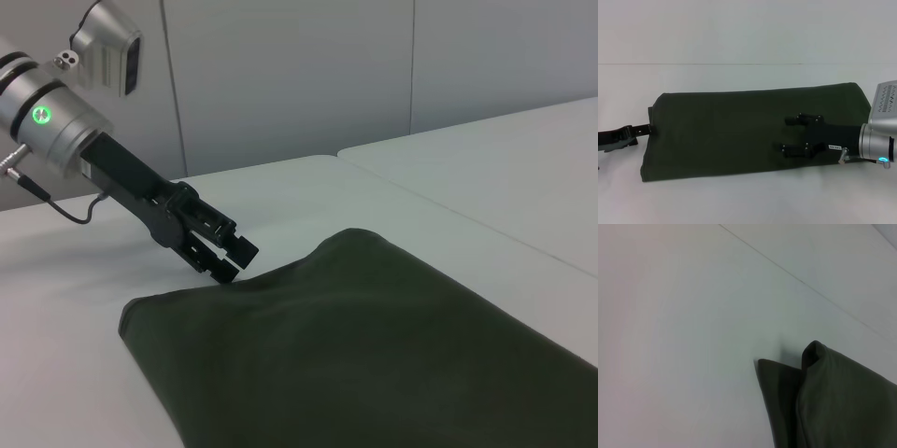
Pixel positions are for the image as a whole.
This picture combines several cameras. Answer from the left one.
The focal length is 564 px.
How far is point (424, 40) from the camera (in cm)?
96.4
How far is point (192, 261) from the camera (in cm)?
51.2
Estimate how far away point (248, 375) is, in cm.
37.0
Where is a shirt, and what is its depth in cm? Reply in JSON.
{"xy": [374, 346], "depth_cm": 39.0}
